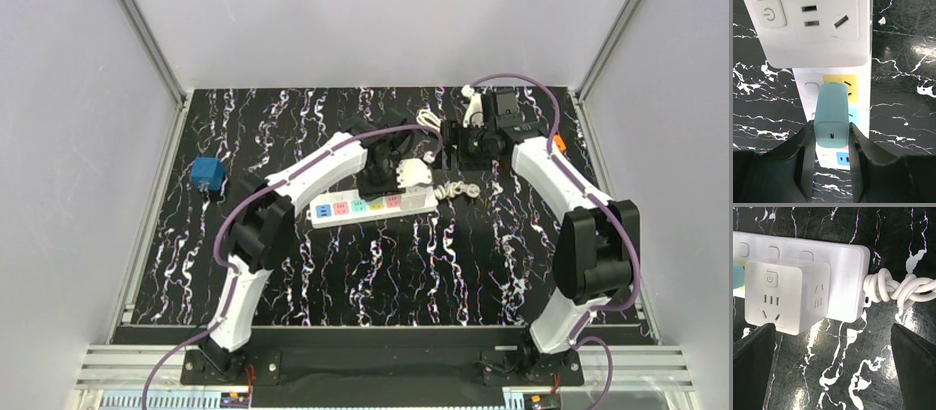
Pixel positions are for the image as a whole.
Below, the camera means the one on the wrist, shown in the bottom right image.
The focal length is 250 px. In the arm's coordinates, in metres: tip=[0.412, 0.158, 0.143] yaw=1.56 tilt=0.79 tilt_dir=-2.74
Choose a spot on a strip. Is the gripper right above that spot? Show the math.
Strip: at (758, 245)
Where the gripper would land: (872, 300)
Offset right in the picture ~ -0.131 m
Offset up in the picture ~ 0.058 m
Picture right, in the arm's axes = (cos(yaw), sin(yaw)) = (cos(1.56), sin(1.56)) = (0.011, 1.000)
Picture up, in the arm's axes = (-sin(yaw), cos(yaw)) = (-1.000, 0.011)
Move = offset right * picture right + offset up * picture up = -0.131 * (0.011, 1.000) + 0.058 * (-1.000, 0.011) = (-0.059, -0.130) m
Target = tip + move = (0.412, 0.158) + (-0.059, -0.130) = (0.353, 0.028) m
Distance to move = sqrt((-0.059)**2 + (-0.130)**2) = 0.143 m
Lined up (within 0.02 m)? 0.143 >= 0.02, so no
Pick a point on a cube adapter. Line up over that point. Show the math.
Cube adapter: at (786, 295)
Where the gripper would land: (872, 300)
Offset right in the picture ~ -0.059 m
Offset up in the picture ~ 0.012 m
Picture right, in the arm's axes = (cos(yaw), sin(yaw)) = (cos(1.56), sin(1.56)) = (0.011, 1.000)
Picture up, in the arm's axes = (-sin(yaw), cos(yaw)) = (-1.000, 0.011)
Move = offset right * picture right + offset up * picture up = -0.059 * (0.011, 1.000) + 0.012 * (-1.000, 0.011) = (-0.013, -0.059) m
Target = tip + move = (0.412, 0.158) + (-0.013, -0.059) = (0.399, 0.099) m
Distance to move = sqrt((-0.013)**2 + (-0.059)**2) = 0.060 m
Lined up before moving (within 0.02 m)? 0.060 >= 0.02, so no
